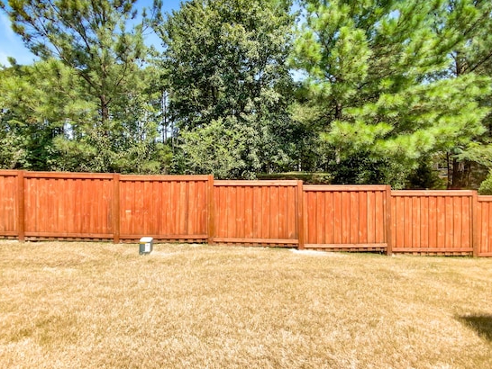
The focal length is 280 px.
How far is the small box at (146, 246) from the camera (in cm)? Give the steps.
Opposite edges: (145, 236), (145, 254)
Actual size ≈ 36.3 cm
Size in pixels = 254 - 236 = 18 px
Distance from the camera = focal length * actual size / size in pixels = 280 * 36.3 / 18 = 564.7 cm
